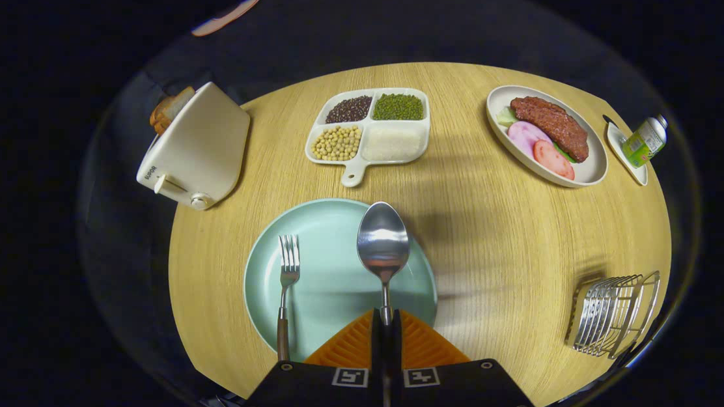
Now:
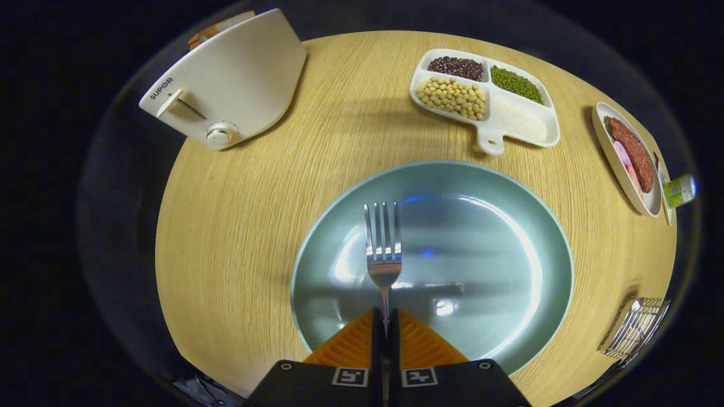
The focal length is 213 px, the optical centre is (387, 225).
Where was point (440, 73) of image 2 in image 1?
[330, 123]
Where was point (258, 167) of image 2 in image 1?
[228, 220]
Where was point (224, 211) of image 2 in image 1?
[213, 252]
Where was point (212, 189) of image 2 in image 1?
[203, 238]
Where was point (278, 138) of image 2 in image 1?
[237, 198]
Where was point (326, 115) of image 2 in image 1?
[262, 178]
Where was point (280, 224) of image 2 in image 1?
[244, 256]
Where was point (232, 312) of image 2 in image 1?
[224, 321]
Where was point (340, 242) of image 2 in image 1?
[270, 262]
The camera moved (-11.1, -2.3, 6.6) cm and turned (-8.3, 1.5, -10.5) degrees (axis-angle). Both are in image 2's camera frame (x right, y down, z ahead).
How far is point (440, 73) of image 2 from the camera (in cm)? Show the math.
Same point in image 1: (330, 123)
Lens distortion: too large to triangulate
Depth ~ 16.9 cm
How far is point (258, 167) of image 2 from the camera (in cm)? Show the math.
Same point in image 1: (228, 220)
Lens distortion: too large to triangulate
Depth ~ 18.9 cm
